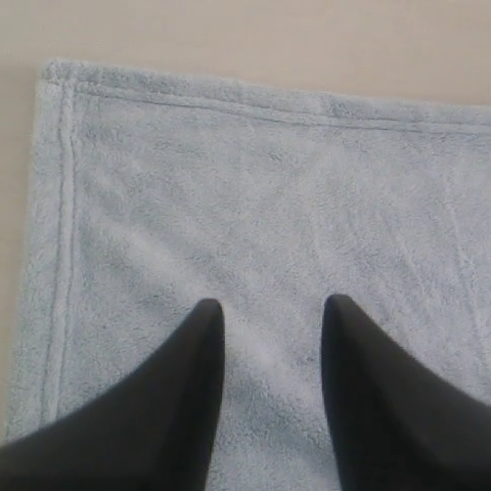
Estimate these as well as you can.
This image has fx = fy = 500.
### How far ahead, along the approach direction, is the towel at 358,205 from the gripper fingers? No need to be exact.
8 inches

### Determine the left-right offset of the towel at 358,205 from the fingertips. No need to be exact.
Right: 2 inches

